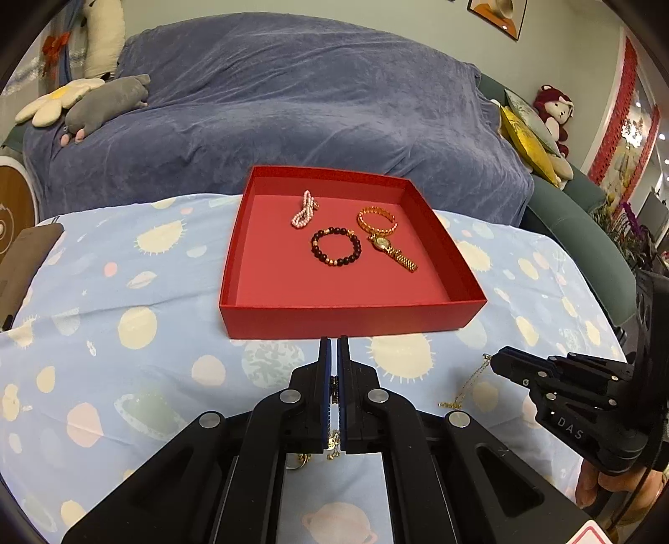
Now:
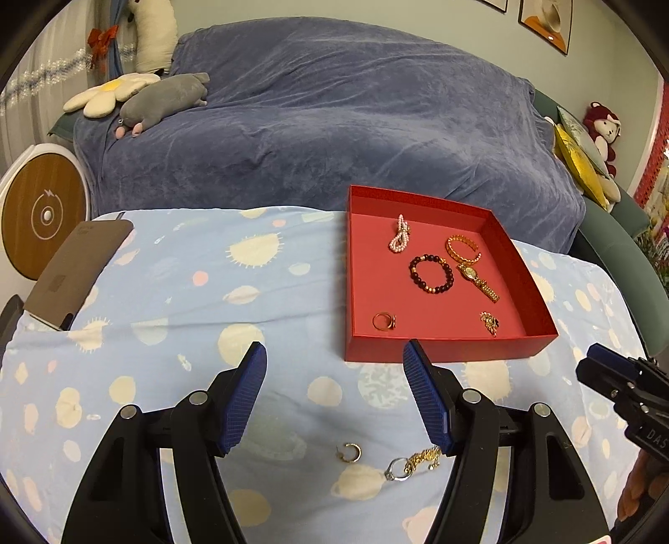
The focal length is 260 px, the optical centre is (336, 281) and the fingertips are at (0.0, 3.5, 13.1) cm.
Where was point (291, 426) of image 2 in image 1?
[174, 406]
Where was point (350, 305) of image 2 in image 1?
[225, 278]
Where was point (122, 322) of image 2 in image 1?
[46, 316]
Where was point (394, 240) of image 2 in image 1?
[296, 216]
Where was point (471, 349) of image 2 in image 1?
[377, 320]
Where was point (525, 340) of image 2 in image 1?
[445, 307]
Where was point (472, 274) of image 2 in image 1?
[385, 244]
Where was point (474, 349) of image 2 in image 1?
[381, 321]
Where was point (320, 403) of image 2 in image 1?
[203, 382]
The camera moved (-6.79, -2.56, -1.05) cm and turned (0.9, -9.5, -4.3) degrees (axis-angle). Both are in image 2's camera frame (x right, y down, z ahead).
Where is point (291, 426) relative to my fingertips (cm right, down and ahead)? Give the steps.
In image 1: (174, 406)
Lens distortion: too large to triangulate
Depth ≈ 18.2 cm
Right of the camera ≈ -3.6 cm
Down from the camera ≈ 11.5 cm
From the fingertips = (right, down, depth) - fingertips = (-3.6, 11.5, 18.2) - (0.0, 3.5, 13.1) = (-3.6, 8.0, 5.1) cm
Would the fingertips close on that exact spot? no
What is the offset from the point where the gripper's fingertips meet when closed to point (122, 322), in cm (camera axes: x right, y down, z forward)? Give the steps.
In image 1: (46, 316)
Lens distortion: too large to triangulate
Depth ≈ 20.8 cm
Right of the camera ≈ -23.3 cm
Down from the camera ≈ 4.4 cm
From the fingertips = (right, down, depth) - fingertips = (-23.3, 4.4, 20.8) - (0.0, 3.5, 13.1) = (-23.3, 0.9, 7.7) cm
Would the fingertips close on that exact spot? no
